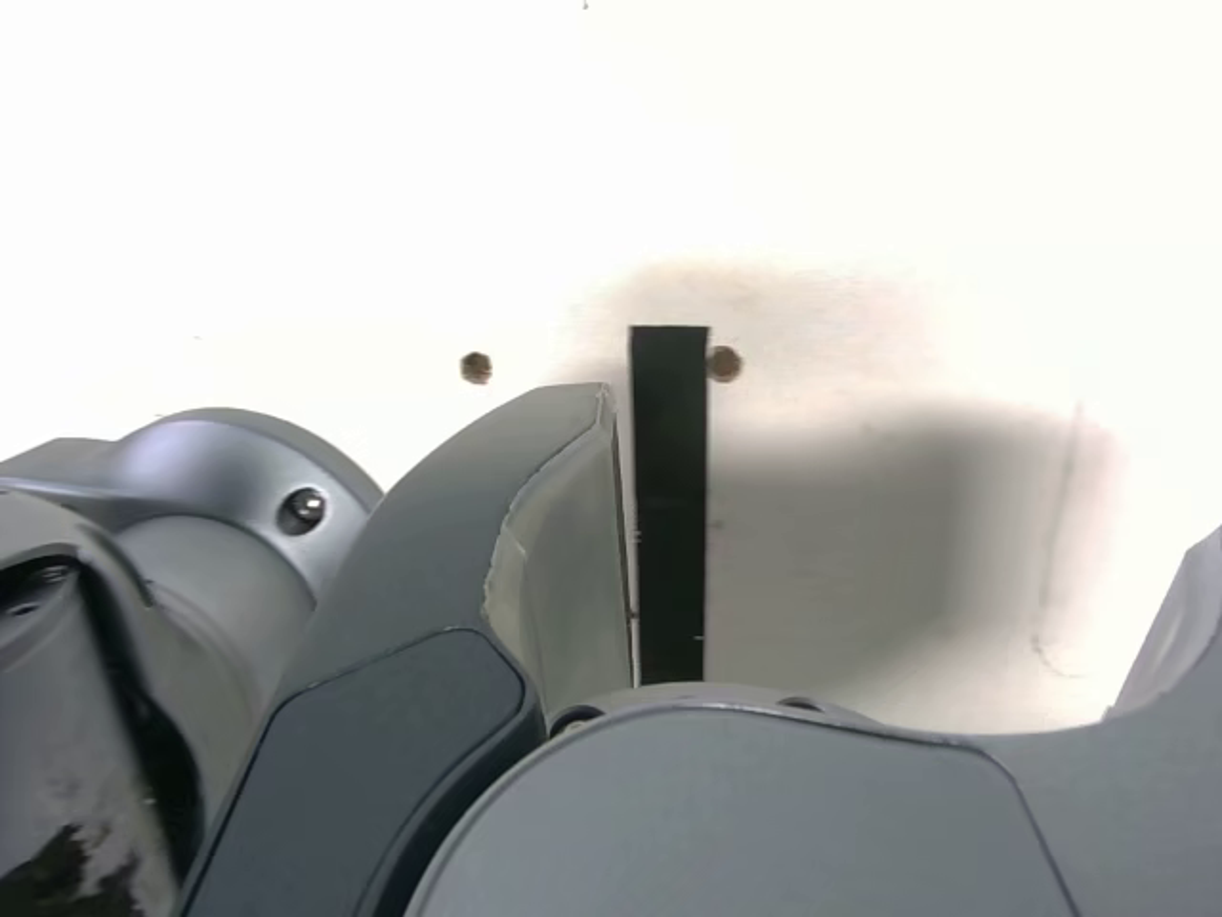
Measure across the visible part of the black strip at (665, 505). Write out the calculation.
Real span ≈ 1.9 cm
Opposite edges: (636, 505), (705, 505)
Span in the image = 705 - 636 = 69 px
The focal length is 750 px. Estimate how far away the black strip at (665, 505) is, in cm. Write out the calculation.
Depth = focal length * real span / span in the image = 750 * 1.9 / 69 = 20.7 cm
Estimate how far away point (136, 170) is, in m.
0.188
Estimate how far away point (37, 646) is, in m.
0.119
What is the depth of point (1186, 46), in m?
0.153
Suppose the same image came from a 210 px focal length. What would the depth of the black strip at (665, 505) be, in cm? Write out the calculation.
Depth = focal length * real span / span in the image = 210 * 1.9 / 69 = 5.8 cm
